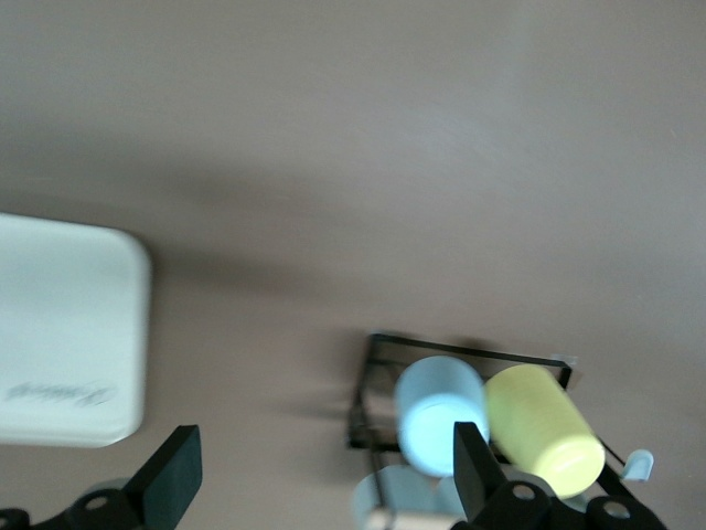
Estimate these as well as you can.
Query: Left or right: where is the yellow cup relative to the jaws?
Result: right
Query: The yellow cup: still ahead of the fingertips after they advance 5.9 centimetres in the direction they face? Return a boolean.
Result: true
